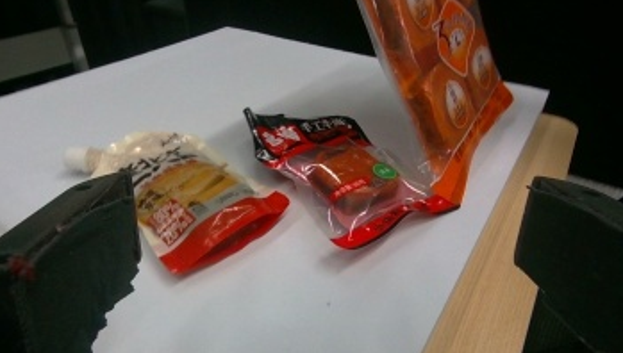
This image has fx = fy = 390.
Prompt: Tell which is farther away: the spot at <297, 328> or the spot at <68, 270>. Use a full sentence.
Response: Comparing the spot at <68, 270> and the spot at <297, 328>, the more distant object is the spot at <297, 328>.

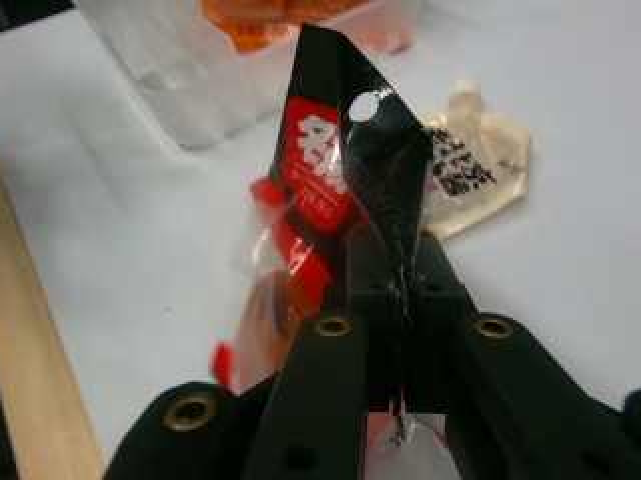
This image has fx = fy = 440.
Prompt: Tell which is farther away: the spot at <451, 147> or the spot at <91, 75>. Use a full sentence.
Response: Comparing the spot at <91, 75> and the spot at <451, 147>, the more distant object is the spot at <91, 75>.

